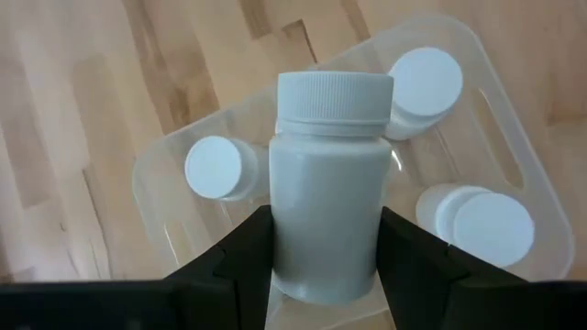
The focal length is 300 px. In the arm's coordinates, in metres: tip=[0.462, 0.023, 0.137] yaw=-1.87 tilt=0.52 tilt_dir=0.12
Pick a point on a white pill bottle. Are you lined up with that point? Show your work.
White pill bottle: at (327, 183)
Where the gripper would land: (323, 219)
Gap right in the picture ≈ 0.006 m
Gap up in the picture ≈ 0.011 m
Picture right, in the arm's axes = (cos(yaw), sin(yaw)) = (cos(-1.87), sin(-1.87)) = (-0.295, -0.956)
Picture up, in the arm's axes = (-sin(yaw), cos(yaw)) = (0.956, -0.295)
Move = gap right × picture right + gap up × picture up = 0.006 × (-0.295, -0.956) + 0.011 × (0.956, -0.295) = (0.009, -0.009) m
Target = tip + move = (0.462, 0.023) + (0.009, -0.009) = (0.471, 0.014) m
Distance to move = √(0.009² + (-0.009)²) = 0.013 m
Lined up (within 0.02 m)? 0.013 < 0.02, so yes
